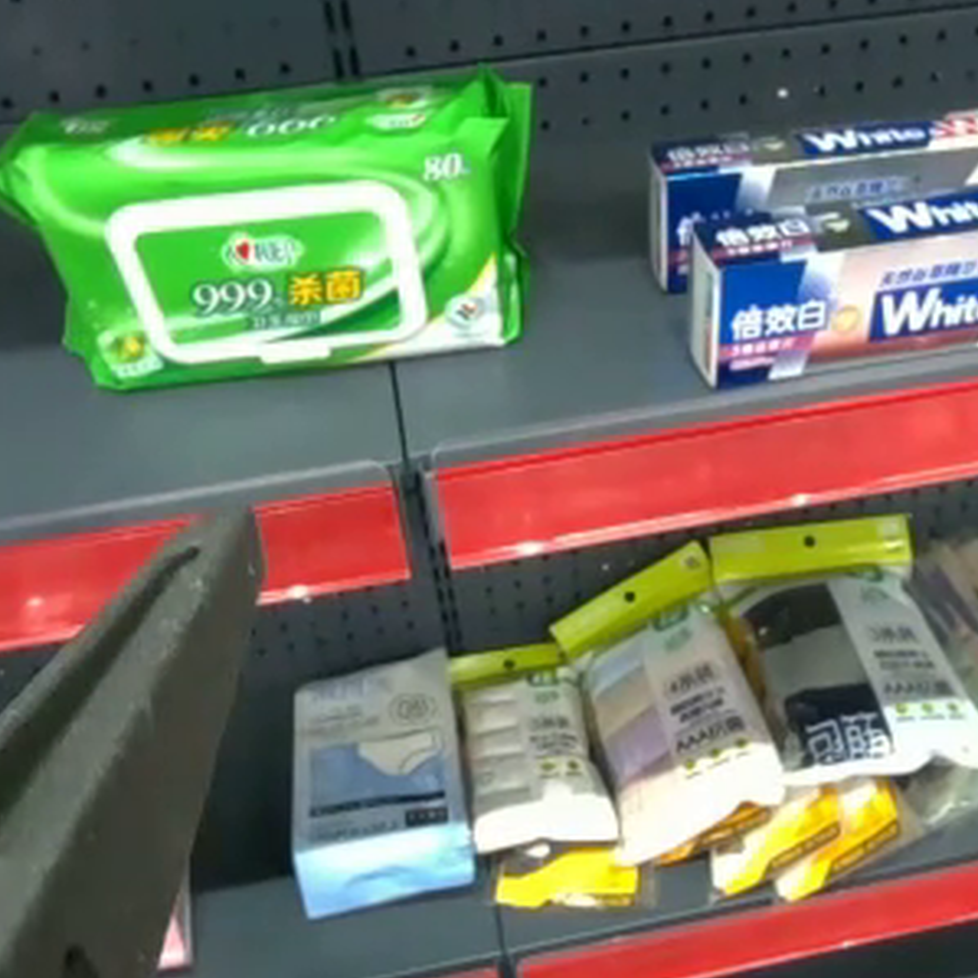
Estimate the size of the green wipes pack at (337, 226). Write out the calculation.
Physical size ~ 18.2 cm
Endpoints: (55, 255), (517, 208)
Apparent size = sqrt((517 - 55)**2 + (255 - 208)**2) = 464 px
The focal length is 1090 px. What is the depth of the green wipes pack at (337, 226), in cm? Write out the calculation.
Depth = focal length * physical size / apparent size = 1090 * 18.2 / 464 = 42.8 cm
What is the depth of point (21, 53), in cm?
55.8
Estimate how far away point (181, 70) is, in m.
0.58
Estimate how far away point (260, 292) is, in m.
0.44
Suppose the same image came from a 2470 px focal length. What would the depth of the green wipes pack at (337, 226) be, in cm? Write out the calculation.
Depth = focal length * physical size / apparent size = 2470 * 18.2 / 464 = 96.9 cm
